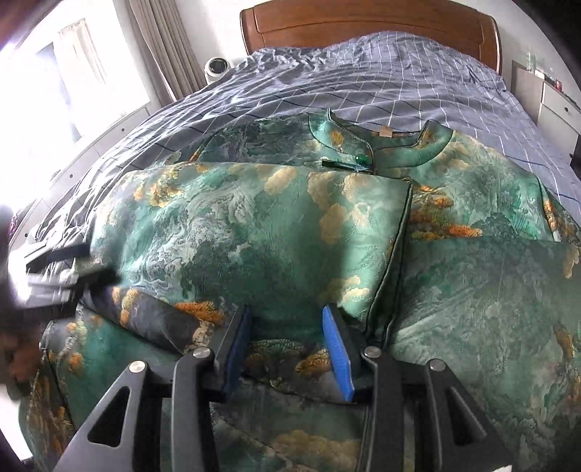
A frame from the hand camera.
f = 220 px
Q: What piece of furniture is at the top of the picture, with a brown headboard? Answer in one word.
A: Bed
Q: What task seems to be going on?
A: Clothes with a green pattern are being folded or arranged.
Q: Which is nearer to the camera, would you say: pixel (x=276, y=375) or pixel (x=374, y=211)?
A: Pixel (x=276, y=375), by the look of it.
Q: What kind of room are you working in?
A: You are in a bedroom.
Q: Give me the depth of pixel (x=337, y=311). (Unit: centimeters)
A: It's 10.0 centimeters away.
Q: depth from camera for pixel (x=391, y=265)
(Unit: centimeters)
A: Its depth is about 10.2 centimeters.
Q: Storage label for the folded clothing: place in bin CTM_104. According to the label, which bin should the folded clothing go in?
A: Bin CTM_104
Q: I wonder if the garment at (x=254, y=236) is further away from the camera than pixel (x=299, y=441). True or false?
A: true
